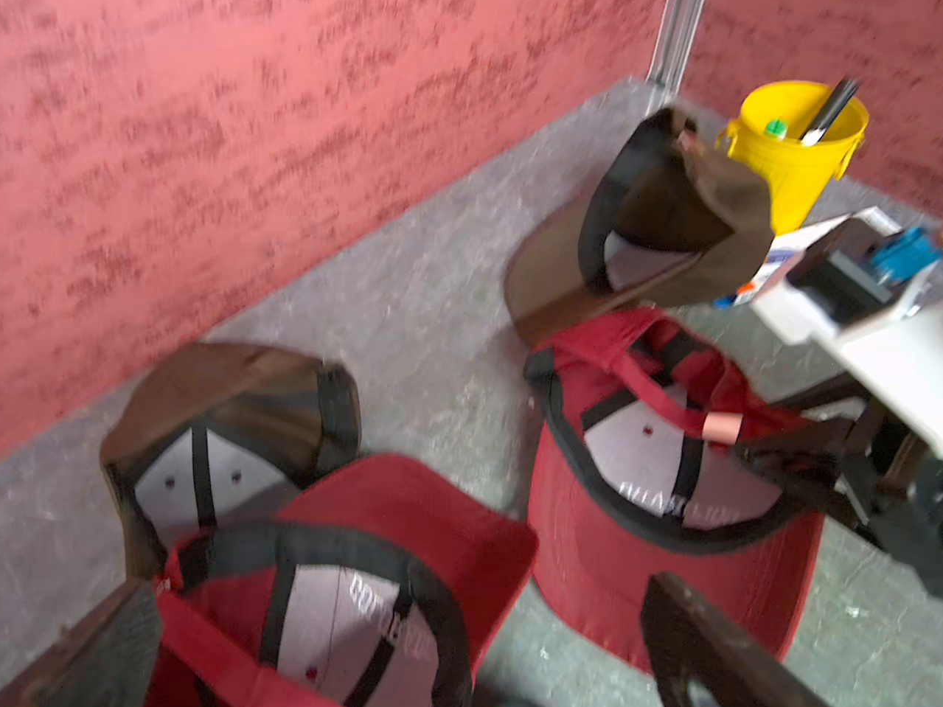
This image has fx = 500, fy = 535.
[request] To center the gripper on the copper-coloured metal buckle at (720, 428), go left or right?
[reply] right
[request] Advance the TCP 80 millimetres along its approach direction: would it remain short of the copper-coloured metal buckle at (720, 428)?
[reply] yep
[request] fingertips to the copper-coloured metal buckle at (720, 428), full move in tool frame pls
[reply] right: 212 millimetres / down: 120 millimetres / forward: 199 millimetres
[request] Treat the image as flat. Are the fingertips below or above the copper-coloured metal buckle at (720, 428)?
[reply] below
